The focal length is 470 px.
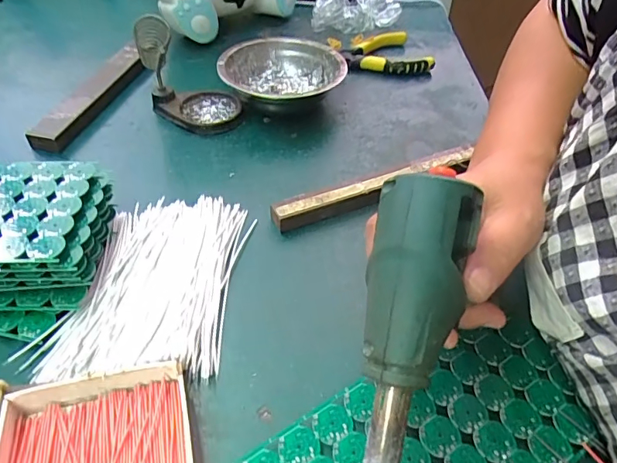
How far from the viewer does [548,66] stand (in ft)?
1.047

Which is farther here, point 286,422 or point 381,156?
point 381,156

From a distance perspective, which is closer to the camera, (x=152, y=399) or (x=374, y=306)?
(x=374, y=306)

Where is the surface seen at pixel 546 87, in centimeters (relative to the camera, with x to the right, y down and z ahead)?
(15.6, -9.5, 31.0)

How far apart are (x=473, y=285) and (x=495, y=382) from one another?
9.6cm

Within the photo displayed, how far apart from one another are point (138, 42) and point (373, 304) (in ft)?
1.096

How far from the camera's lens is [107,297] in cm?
31.0

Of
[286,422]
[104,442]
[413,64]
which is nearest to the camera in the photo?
[104,442]

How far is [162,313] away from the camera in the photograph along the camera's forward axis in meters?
0.300

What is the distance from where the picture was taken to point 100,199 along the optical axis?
335mm

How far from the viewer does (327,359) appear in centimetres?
29.4

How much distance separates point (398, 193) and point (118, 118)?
348 mm

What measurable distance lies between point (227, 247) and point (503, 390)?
0.203 metres

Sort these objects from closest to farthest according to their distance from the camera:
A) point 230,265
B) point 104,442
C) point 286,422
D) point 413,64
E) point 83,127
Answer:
point 104,442, point 286,422, point 230,265, point 83,127, point 413,64

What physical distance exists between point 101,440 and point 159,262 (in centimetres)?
12.7

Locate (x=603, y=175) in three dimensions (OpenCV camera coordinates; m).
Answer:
(0.137, -0.026, 0.220)

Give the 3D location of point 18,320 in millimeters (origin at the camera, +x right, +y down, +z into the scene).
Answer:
(-185, 56, 294)

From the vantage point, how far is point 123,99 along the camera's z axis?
1.504 feet

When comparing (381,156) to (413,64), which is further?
(413,64)

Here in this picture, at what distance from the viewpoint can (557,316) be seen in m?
0.243

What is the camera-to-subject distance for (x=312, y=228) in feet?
1.217

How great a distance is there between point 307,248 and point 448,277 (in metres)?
0.182

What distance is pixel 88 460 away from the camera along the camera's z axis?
0.765 feet
